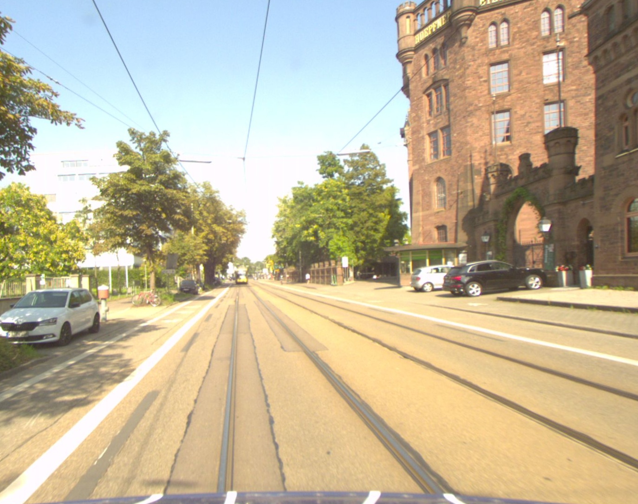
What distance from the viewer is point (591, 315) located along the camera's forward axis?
1469 cm

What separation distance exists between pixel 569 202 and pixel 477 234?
10485mm

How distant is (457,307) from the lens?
18.8 m

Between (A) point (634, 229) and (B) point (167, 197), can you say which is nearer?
(A) point (634, 229)

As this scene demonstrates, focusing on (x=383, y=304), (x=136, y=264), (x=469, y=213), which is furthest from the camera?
(x=136, y=264)

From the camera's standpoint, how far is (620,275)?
19.1m

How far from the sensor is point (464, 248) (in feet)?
110

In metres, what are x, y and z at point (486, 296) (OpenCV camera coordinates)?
(7.72, 2.25, 22.73)

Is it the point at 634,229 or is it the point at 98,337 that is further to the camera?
the point at 634,229

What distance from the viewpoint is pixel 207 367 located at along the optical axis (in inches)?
290

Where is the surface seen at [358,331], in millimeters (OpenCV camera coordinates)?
(900, 2180, 11846)

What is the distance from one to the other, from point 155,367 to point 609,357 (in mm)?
8130

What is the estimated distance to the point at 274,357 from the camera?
826 cm

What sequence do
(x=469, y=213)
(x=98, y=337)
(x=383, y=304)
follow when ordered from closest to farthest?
(x=98, y=337), (x=383, y=304), (x=469, y=213)

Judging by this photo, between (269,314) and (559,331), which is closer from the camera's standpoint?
(559,331)

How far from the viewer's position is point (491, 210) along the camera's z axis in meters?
30.1

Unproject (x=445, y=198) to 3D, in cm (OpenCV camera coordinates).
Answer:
(907, -399, 3576)

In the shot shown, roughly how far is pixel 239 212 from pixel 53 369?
48919 mm

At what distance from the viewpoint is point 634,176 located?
18641mm

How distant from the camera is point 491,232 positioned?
98.4 ft

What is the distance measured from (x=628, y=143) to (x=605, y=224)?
310cm

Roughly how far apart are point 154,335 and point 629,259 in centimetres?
1789

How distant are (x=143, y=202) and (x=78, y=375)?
17.8 m
